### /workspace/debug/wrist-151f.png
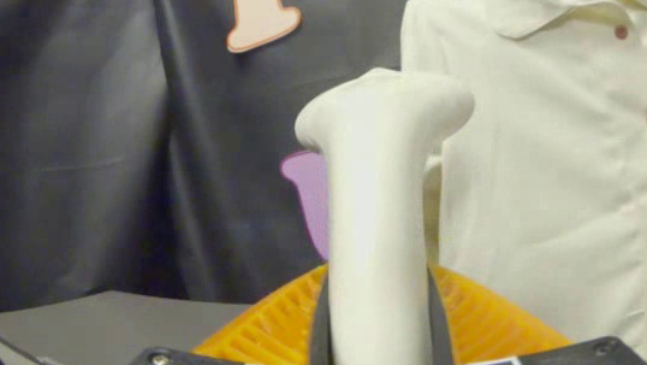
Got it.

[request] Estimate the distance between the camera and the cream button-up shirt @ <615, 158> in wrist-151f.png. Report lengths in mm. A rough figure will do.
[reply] 271 millimeters
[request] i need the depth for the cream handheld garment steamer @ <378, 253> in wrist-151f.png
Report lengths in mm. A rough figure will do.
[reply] 125 millimeters
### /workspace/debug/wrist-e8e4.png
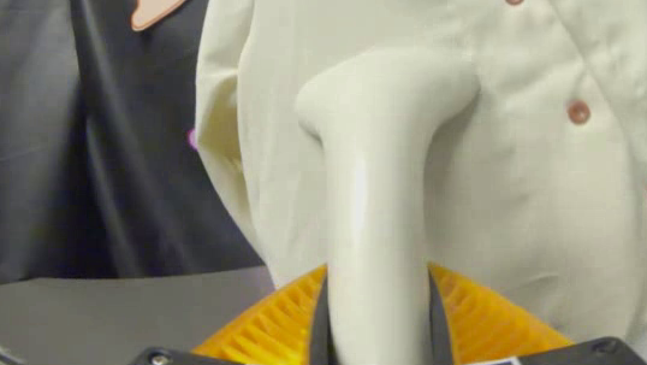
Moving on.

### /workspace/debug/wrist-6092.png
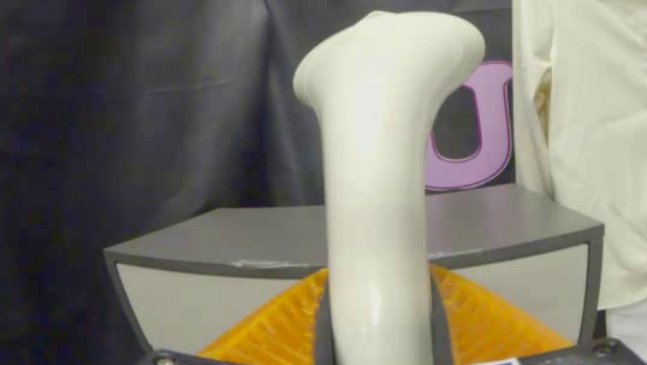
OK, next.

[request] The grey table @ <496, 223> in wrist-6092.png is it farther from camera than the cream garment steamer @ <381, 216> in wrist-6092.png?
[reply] yes
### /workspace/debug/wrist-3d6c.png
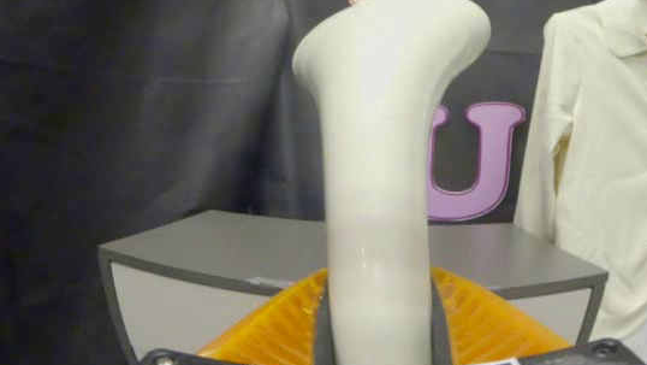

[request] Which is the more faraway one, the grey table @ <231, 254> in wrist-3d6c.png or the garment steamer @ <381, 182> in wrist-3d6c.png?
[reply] the grey table
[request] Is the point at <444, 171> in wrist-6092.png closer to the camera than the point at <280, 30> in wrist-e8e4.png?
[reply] no
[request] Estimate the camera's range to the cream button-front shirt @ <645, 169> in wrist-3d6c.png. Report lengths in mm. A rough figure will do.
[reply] 427 millimeters
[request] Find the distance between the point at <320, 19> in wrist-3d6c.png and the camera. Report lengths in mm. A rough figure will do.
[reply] 831 millimeters
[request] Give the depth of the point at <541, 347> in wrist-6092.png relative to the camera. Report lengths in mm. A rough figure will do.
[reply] 88 millimeters
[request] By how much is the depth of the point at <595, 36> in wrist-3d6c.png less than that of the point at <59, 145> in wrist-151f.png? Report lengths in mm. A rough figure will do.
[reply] 153 millimeters
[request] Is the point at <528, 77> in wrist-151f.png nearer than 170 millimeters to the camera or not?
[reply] no
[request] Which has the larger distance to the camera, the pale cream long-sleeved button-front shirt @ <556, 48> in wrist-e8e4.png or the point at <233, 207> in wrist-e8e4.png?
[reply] the point at <233, 207> in wrist-e8e4.png
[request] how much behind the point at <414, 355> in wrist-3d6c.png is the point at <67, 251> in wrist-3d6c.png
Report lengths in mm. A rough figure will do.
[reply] 387 millimeters
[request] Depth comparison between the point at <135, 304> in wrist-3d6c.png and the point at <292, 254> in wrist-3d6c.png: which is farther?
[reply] the point at <292, 254> in wrist-3d6c.png
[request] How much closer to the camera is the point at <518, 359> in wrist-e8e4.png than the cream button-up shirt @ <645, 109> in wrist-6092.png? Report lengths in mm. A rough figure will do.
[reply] 314 millimeters
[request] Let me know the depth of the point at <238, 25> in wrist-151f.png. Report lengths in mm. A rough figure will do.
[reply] 749 millimeters
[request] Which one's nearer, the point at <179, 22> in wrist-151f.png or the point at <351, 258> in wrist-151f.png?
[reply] the point at <351, 258> in wrist-151f.png
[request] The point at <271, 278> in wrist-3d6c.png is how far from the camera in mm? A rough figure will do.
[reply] 371 millimeters
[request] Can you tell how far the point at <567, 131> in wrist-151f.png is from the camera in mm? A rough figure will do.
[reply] 285 millimeters
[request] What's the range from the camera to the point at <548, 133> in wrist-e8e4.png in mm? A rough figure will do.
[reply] 214 millimeters
